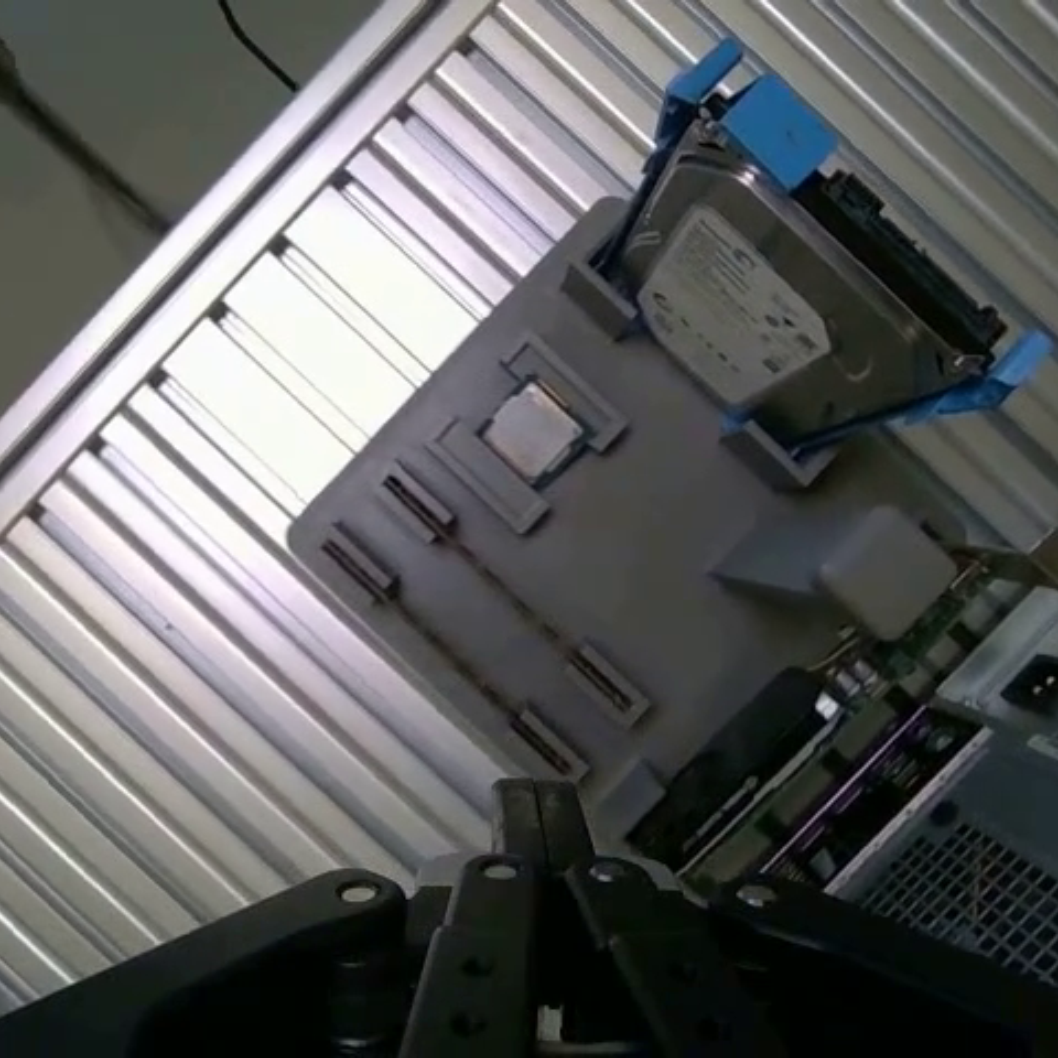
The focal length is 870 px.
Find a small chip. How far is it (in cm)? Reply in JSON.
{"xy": [532, 430], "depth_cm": 36.1}
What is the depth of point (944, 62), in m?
0.373
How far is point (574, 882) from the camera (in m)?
0.111
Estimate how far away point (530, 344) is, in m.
0.358
